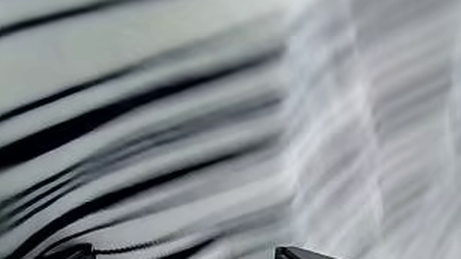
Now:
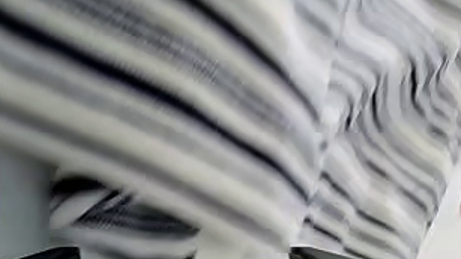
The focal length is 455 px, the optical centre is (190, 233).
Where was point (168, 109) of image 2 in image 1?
moved
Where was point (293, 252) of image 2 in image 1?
on the gripper
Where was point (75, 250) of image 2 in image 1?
on the gripper
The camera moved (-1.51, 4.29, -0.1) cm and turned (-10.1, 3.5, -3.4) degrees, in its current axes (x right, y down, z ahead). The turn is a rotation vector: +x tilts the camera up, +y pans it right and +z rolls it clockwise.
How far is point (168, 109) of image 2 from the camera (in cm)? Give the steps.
In image 1: it moved, so can't triangulate
Depth ≈ 8.1 cm
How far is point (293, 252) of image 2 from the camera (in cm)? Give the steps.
In image 1: it moves with the camera, so can't triangulate
Depth ≈ 8.4 cm
